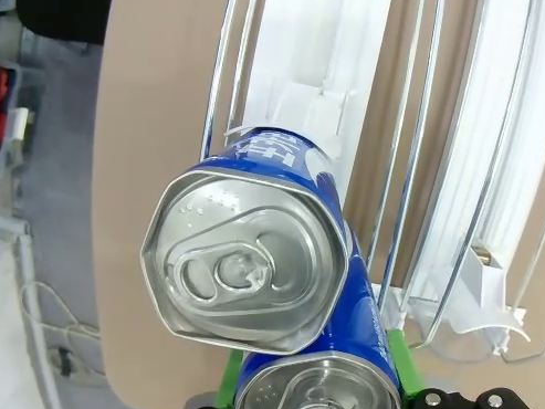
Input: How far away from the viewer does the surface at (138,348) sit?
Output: 28.4 centimeters
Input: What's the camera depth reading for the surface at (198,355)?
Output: 27.9 centimeters
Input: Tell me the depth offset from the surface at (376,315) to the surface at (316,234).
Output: -3.9 centimeters
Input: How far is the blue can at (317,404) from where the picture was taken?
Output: 10.2 centimeters
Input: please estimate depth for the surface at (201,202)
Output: 9.1 centimeters
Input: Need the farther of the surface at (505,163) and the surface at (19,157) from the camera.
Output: the surface at (19,157)
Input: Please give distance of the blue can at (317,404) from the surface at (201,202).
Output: 6.4 centimeters
